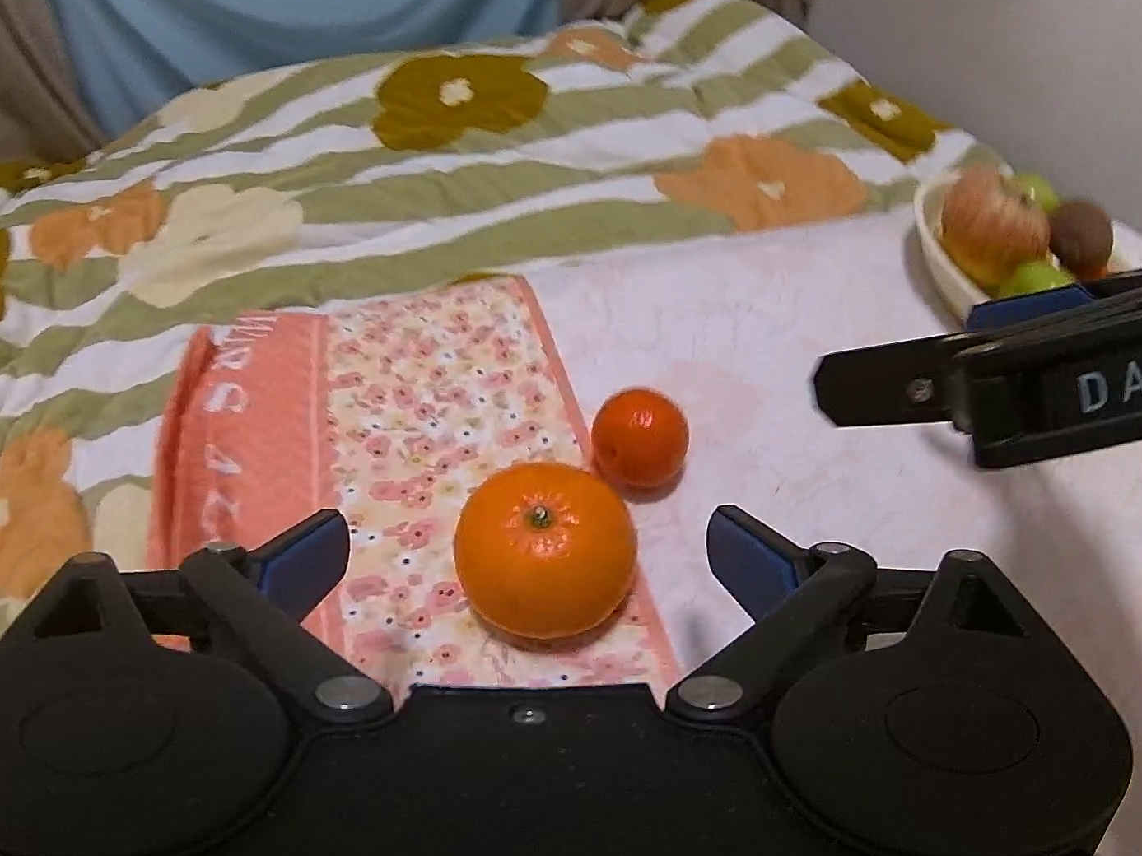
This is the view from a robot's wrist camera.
If this image were a map with north pointing up, which of the green apple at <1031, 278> or the tangerine at <546, 538> would lie further north?
the green apple
If you removed whichever of the green apple or the tangerine at <546, 538> is further right in the image, which would remain?
the tangerine
Suppose the camera were aimed squarely at the tangerine at <546, 538>. Which way, left or right, should it pan to center the green apple?
right
If you swept your eyes up from the bottom edge of the picture, which of the tangerine at <546, 538> or the green apple would you come to first?
the tangerine
